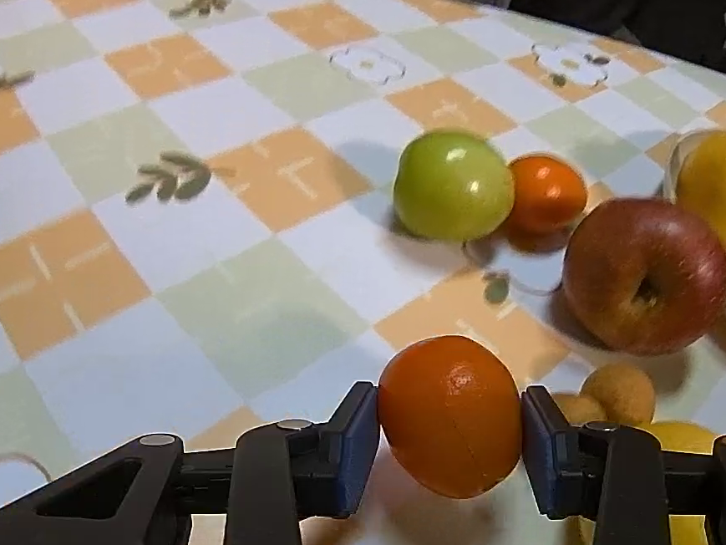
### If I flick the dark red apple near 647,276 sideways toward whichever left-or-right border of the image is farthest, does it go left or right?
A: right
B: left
B

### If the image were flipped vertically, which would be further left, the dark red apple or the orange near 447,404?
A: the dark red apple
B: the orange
B

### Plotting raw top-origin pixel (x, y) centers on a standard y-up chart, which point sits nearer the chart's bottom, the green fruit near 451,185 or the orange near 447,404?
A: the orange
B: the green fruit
B

